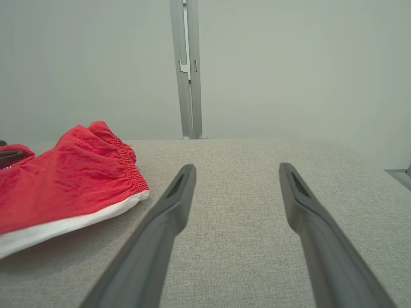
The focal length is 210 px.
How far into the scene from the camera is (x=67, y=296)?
19.7cm

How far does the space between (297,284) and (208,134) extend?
63.9 cm

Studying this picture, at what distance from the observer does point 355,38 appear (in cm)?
61.5

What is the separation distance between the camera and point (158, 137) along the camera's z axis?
798 mm

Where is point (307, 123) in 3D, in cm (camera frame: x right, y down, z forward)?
(38.7, -11.6, 76.0)

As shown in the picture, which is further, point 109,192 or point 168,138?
point 168,138

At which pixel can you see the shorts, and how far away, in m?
(63,184), 0.230 m

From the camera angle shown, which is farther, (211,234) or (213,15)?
(213,15)

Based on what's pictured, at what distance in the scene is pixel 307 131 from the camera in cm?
77.6

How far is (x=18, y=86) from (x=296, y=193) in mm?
936

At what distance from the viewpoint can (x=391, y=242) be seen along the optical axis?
22.4 cm

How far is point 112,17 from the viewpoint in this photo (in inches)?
24.40

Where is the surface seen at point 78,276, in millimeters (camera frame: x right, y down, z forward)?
(-121, 118, 211)

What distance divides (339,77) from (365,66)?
92mm

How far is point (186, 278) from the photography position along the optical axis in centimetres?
20.6

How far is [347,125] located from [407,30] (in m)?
0.355

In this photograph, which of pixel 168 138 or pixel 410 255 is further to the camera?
pixel 168 138

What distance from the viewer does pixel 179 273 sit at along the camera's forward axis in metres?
0.210
